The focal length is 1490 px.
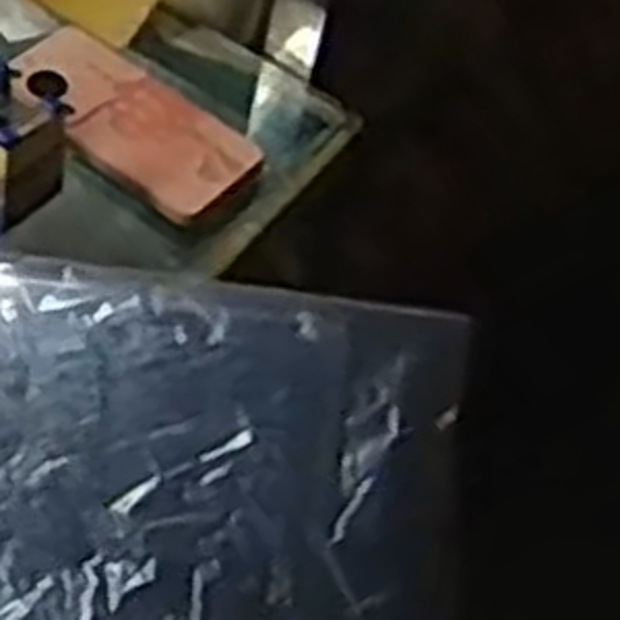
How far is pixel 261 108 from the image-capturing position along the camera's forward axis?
0.981 meters

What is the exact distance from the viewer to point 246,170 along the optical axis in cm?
88.1

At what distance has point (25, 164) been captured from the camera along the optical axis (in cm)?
79.2

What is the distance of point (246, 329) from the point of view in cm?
60.2

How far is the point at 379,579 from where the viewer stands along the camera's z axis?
1.898ft

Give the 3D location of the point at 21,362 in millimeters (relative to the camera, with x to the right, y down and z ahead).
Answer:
(-120, 22, 621)

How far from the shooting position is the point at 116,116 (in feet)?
2.890

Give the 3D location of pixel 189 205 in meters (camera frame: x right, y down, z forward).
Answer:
(-0.069, -0.060, 0.858)

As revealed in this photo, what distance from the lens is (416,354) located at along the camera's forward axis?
1.938ft

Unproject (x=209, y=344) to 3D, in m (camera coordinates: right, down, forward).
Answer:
(-0.040, 0.014, 0.606)

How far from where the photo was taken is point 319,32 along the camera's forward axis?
93.7 centimetres

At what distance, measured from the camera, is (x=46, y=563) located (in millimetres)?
602
